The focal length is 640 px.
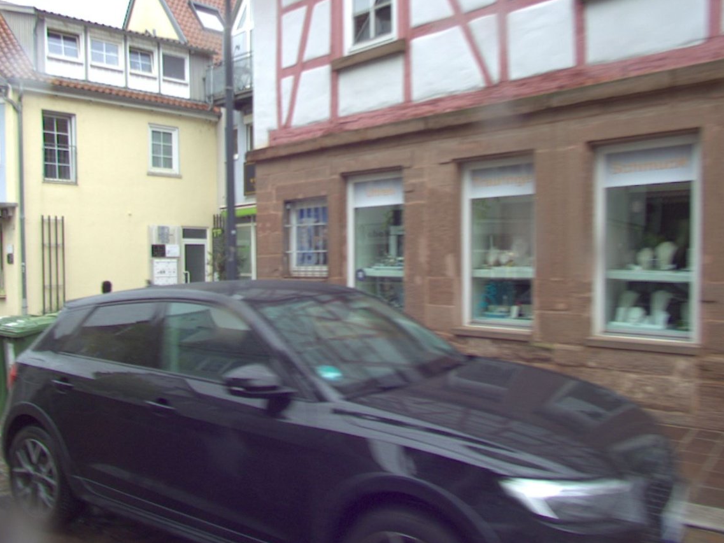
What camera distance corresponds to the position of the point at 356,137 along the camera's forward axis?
763 centimetres

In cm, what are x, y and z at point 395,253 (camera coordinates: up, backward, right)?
(22, -816, 40)

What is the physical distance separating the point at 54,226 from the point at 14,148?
2.21 meters

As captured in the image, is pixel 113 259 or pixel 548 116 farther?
pixel 113 259

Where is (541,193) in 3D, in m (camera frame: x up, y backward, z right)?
(0.73, -6.33, 1.69)

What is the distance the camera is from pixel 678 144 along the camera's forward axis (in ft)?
18.9

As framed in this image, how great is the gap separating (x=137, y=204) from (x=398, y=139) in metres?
13.0

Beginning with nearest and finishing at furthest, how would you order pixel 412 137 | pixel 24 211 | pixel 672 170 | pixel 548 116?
pixel 672 170, pixel 548 116, pixel 412 137, pixel 24 211

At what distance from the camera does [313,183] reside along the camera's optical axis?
8.13 meters

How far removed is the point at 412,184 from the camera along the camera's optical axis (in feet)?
23.5

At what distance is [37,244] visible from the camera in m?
16.1

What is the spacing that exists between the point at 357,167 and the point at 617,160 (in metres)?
2.87

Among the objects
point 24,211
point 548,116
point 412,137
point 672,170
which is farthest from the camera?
point 24,211

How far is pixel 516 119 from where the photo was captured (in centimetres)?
652

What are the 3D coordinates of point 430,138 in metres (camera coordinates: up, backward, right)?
(1.40, -7.04, 0.73)

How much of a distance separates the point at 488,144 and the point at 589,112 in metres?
0.99

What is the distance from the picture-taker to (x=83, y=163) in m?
17.0

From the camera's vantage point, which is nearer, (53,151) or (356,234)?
(356,234)

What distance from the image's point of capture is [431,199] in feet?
23.2

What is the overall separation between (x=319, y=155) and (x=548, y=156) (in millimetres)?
2910

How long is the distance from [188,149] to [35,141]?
4.67m

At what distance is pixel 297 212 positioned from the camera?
8.56 meters
